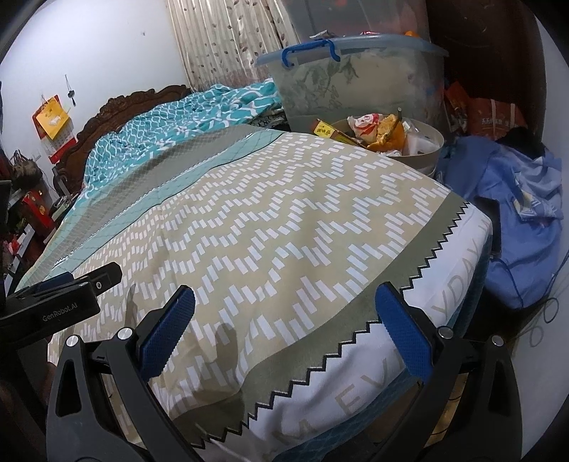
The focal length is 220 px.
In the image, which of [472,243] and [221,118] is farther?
[221,118]

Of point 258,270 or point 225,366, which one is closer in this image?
point 225,366

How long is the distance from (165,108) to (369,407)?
2.344 m

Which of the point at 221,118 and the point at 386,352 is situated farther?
the point at 221,118

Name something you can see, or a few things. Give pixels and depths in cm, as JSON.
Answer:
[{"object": "round grey bin", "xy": [429, 151], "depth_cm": 26.4}]

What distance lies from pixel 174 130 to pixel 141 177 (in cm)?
63.5

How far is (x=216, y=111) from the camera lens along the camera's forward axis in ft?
3.184

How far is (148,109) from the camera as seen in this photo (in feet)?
5.672

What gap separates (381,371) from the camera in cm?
8.3

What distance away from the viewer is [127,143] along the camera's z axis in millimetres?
1423

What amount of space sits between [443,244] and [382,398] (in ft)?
0.353

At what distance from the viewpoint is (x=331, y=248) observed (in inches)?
5.84

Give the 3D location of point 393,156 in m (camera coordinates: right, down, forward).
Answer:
(0.140, -0.094, 0.248)

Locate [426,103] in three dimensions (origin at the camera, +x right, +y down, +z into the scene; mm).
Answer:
(334, -297, 378)

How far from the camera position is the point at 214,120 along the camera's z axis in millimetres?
703

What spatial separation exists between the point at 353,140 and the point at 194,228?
26.0 cm

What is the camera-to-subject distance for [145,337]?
0.062 metres

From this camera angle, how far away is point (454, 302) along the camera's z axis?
0.100 metres
